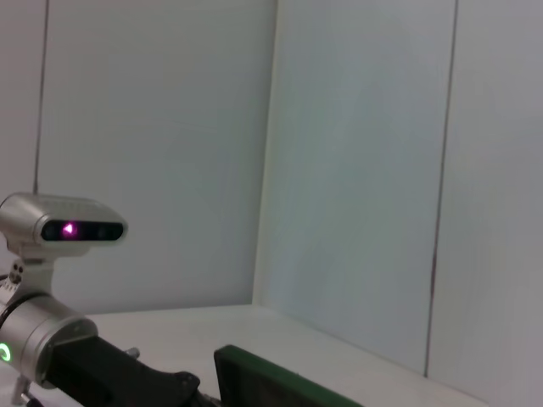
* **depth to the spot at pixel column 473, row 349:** 56.9 centimeters.
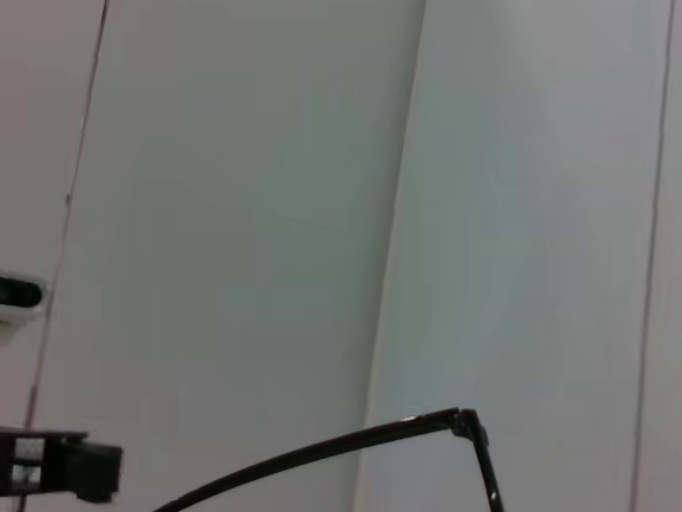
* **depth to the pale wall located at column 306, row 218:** 84.8 centimeters.
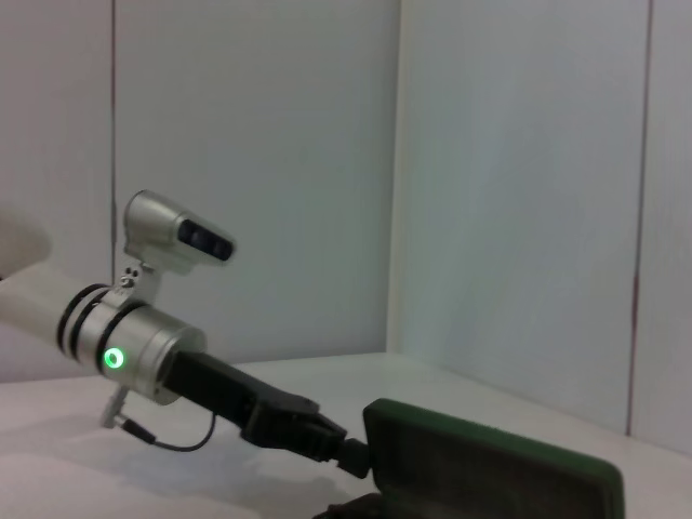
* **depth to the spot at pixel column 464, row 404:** 71.4 centimeters.
